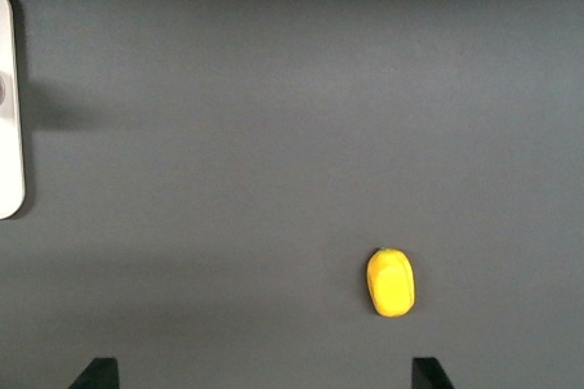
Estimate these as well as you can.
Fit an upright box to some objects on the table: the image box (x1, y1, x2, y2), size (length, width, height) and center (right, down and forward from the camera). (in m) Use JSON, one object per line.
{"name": "yellow object", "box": [366, 249, 415, 317], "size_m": [0.076, 0.050, 0.044], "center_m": [0.110, 0.098, 0.572]}

